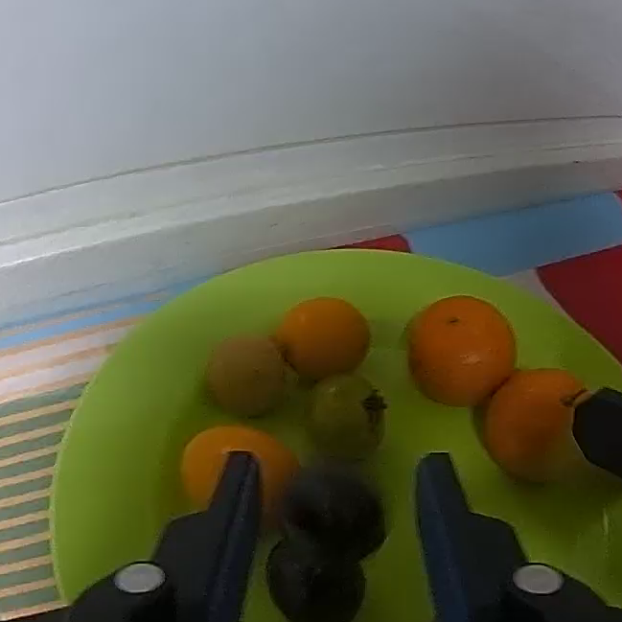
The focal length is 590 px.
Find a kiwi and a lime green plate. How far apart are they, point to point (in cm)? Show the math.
Kiwi: pixel (246, 374), depth: about 19.6 cm
Lime green plate: pixel (537, 532), depth: about 18.5 cm
Difference across the image: about 11.3 cm
Depth difference = 19.6 - 18.5 = 1.1 cm
Distance = sqrt(difference across the image^2 + depth difference^2) = sqrt(11.3^2 + 1.1^2) = 11.4 cm
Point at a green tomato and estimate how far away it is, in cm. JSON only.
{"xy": [345, 417], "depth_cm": 18.6}
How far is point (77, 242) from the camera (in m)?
0.21
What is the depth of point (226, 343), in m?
0.20
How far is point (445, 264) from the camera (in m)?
0.26
